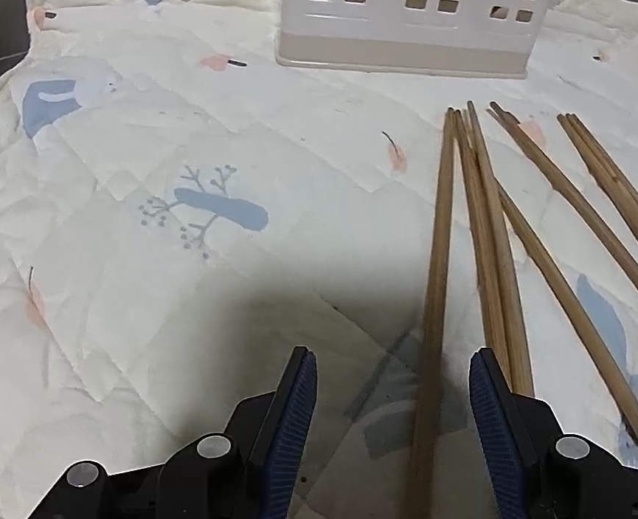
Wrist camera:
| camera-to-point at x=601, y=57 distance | 0.362 meters. |
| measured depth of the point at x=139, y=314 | 0.164 meters. |
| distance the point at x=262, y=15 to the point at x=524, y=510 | 0.355 meters. |
